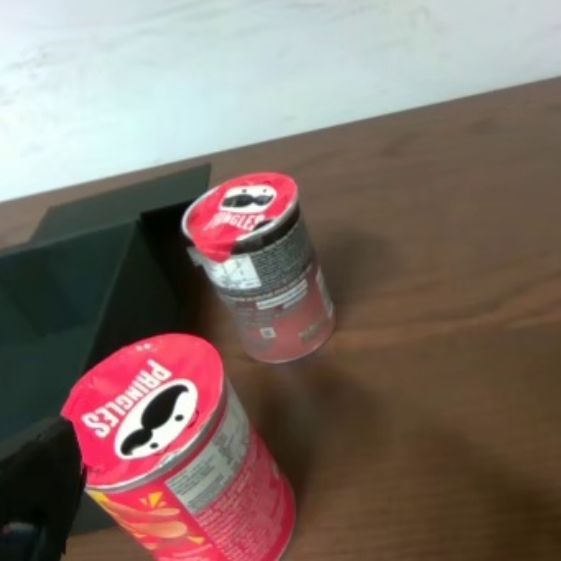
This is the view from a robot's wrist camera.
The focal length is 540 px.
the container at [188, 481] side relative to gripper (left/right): left
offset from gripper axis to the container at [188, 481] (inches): left 2; down 3
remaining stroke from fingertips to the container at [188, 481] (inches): 3
